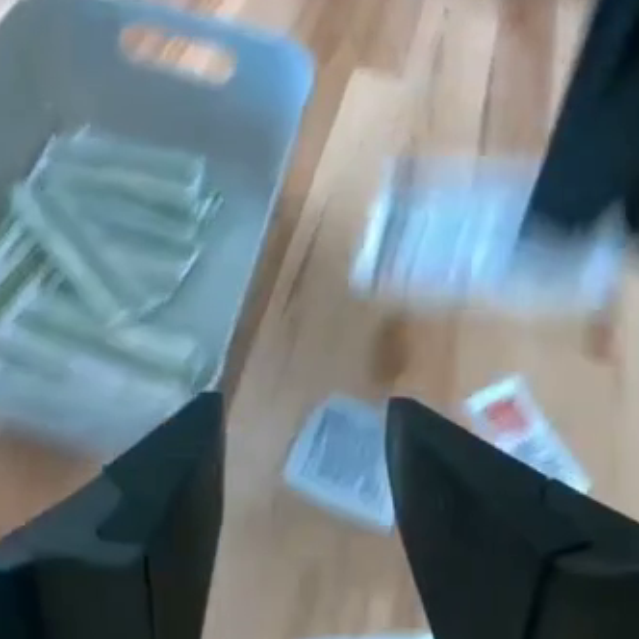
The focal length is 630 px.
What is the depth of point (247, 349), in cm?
29.6
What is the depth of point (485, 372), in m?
0.307
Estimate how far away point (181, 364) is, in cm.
27.1
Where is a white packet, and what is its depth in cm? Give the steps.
Location: (335, 472)
Edge pixels: (331, 511), (378, 410)
Span in the image = √((378 − 331)² + (511 − 410)²) = 111 px
Actual span ≈ 5.2 cm
Distance = focal length × actual span / span in the image = 630 × 5.2 / 111 = 29.5 cm
